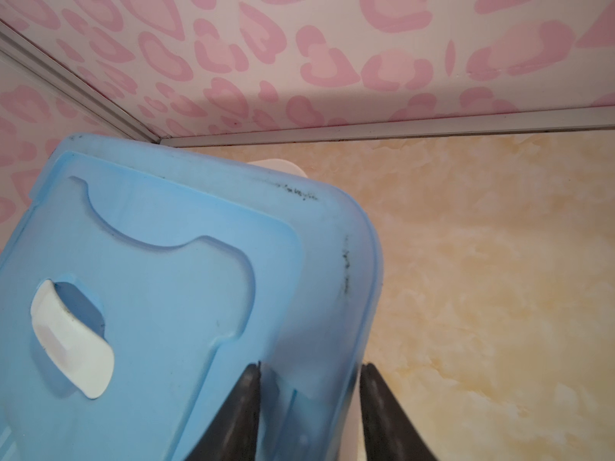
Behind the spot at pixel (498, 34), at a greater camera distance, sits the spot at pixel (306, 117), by 16.7 cm.
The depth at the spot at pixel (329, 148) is 35.3 cm.
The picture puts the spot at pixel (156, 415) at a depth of 11.8 cm.
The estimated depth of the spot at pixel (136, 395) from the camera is 12.7 cm.
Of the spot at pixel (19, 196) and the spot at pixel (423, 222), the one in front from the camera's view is the spot at pixel (423, 222).
